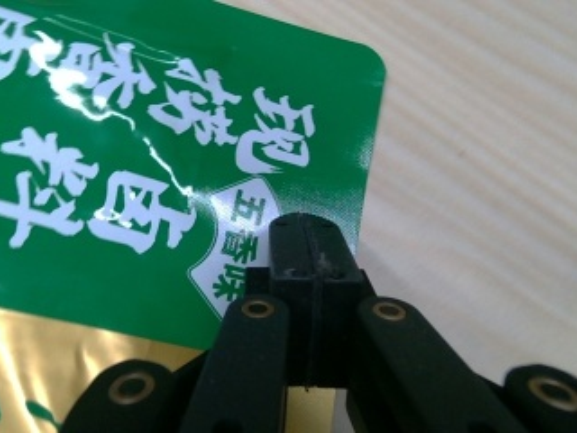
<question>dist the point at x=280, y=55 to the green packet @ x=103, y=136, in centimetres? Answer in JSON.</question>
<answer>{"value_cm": 6.6}</answer>
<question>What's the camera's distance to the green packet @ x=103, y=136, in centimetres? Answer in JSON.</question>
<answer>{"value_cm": 11.9}</answer>
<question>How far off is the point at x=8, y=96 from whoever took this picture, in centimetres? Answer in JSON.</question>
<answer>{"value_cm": 11.6}</answer>
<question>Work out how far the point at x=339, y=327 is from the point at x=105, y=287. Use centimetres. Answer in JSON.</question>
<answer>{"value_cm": 7.1}</answer>
